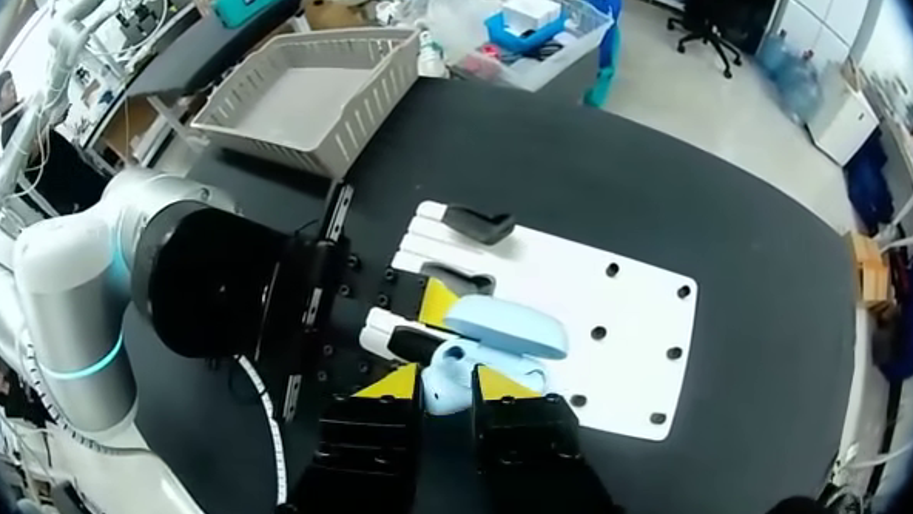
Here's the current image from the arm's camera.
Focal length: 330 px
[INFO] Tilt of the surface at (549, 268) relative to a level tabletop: 1 deg
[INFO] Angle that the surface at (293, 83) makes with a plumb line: 87 deg
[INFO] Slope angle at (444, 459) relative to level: 0 deg
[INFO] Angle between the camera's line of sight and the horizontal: 66 deg
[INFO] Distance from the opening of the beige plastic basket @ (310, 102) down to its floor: 3.1 inches
